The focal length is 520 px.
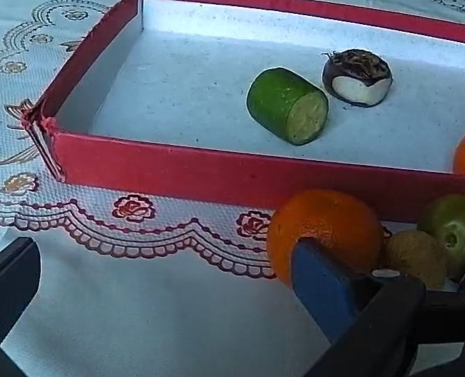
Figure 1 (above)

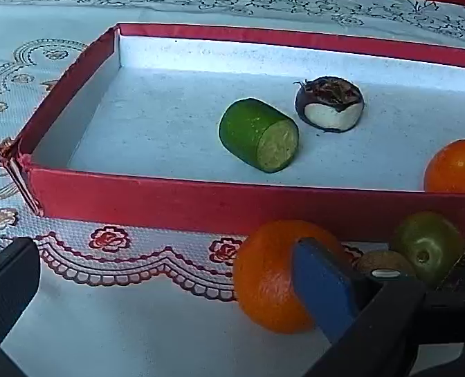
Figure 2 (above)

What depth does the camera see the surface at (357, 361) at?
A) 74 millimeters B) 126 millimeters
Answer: A) 74 millimeters
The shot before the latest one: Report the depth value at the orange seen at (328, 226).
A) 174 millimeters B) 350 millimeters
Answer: A) 174 millimeters
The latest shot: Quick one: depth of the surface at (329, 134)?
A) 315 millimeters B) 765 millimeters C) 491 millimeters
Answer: A) 315 millimeters
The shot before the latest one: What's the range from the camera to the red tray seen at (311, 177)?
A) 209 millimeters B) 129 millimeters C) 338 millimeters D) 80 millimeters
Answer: A) 209 millimeters
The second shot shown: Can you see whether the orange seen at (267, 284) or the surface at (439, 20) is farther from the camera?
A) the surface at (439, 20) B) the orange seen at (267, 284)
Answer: A) the surface at (439, 20)
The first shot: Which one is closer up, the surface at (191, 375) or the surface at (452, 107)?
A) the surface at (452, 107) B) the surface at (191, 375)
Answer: B) the surface at (191, 375)
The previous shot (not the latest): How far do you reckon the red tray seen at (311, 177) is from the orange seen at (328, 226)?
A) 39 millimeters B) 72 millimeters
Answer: A) 39 millimeters
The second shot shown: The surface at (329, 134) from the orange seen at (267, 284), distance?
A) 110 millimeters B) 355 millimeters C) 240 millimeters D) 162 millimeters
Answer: D) 162 millimeters
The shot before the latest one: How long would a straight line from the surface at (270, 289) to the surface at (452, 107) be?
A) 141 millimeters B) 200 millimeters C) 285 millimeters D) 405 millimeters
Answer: B) 200 millimeters
